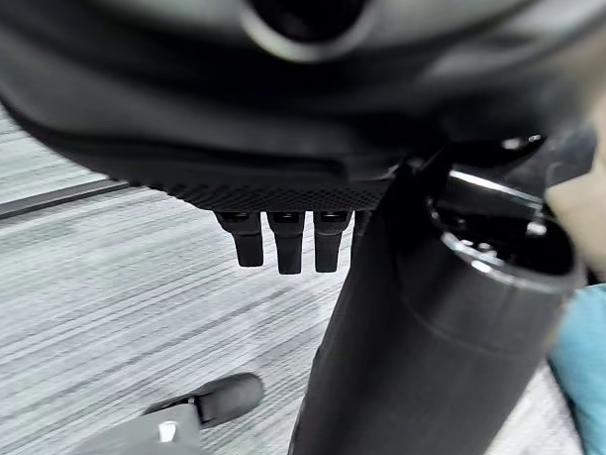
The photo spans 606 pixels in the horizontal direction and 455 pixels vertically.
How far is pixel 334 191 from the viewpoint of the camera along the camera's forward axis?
77 mm

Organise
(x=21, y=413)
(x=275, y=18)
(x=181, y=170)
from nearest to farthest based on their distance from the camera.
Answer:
(x=275, y=18), (x=181, y=170), (x=21, y=413)

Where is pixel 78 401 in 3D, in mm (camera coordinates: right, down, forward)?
(-374, 292, 505)

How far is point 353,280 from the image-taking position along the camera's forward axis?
72 mm

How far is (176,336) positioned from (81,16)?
0.615 meters

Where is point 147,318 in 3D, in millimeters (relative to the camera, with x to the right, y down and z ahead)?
(-294, 173, 576)

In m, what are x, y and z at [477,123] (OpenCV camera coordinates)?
(0.031, -0.019, 0.054)

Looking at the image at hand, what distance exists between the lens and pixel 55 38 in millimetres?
45

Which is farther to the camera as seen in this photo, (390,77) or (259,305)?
(259,305)

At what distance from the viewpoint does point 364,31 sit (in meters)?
0.043

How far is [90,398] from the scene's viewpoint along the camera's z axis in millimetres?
510

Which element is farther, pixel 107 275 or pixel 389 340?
pixel 107 275

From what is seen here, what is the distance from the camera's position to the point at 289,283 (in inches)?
26.17

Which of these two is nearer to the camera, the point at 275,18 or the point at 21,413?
the point at 275,18

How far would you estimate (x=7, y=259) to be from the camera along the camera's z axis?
1.872ft

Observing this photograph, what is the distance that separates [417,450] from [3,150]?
0.895 metres

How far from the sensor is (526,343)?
53mm

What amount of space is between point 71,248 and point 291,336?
0.461m

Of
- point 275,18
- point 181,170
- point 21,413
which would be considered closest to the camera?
point 275,18

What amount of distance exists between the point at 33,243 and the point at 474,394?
0.763 meters

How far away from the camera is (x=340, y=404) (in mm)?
73

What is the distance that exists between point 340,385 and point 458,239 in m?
0.046

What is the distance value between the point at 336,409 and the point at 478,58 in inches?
3.15
